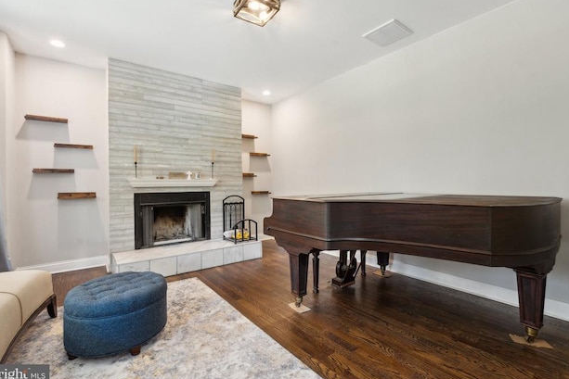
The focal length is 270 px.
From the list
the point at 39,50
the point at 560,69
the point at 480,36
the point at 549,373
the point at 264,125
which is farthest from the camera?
the point at 264,125

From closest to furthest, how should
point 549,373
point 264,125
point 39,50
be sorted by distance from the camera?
point 549,373 < point 39,50 < point 264,125

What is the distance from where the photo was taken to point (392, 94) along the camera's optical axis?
3.51m

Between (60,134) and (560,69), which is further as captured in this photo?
(60,134)

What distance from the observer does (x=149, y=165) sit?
3.90m

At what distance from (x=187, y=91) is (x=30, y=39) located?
1.80m

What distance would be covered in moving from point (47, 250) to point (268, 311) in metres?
3.19

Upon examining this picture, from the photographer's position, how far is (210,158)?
4.42 meters

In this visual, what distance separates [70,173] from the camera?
12.1 ft

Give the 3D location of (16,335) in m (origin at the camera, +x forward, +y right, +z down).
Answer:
(1.66, -1.65, 0.90)

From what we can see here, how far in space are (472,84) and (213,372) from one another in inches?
134

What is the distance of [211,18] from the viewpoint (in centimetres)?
271

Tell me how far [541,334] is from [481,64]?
96.0 inches

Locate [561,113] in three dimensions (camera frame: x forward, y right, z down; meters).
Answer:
(2.29, 2.32, -0.64)

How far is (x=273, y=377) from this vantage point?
1613 mm

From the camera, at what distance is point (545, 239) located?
66.9 inches

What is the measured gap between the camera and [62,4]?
247cm

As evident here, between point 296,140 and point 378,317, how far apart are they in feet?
11.2

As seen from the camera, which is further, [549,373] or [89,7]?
[89,7]

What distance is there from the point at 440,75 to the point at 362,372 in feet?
9.97

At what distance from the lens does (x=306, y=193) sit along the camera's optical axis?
192 inches

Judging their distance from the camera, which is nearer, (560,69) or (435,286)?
(560,69)

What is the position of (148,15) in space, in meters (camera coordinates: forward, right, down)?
(2.64, -1.34, -1.72)
